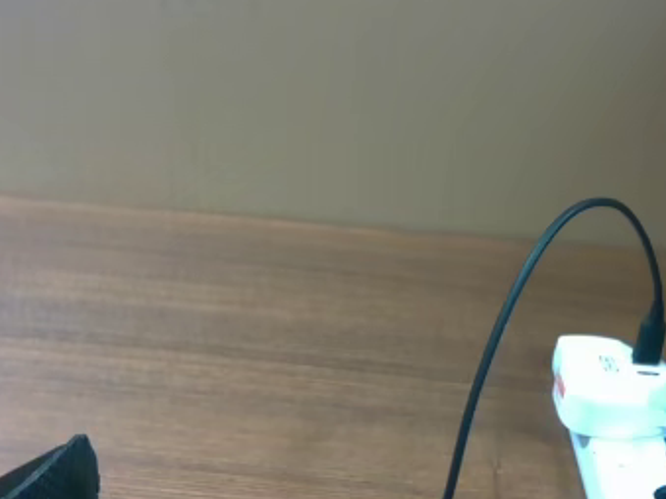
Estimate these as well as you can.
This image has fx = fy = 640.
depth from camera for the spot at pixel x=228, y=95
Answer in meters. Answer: 0.601
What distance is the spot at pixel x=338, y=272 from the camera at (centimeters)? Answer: 54.9
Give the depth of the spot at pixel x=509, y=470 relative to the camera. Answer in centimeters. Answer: 34.5
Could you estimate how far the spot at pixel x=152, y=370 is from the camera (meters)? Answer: 0.420
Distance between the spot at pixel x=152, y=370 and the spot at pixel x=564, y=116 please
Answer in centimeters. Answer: 41.4
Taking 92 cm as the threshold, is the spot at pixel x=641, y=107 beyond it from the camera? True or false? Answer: false
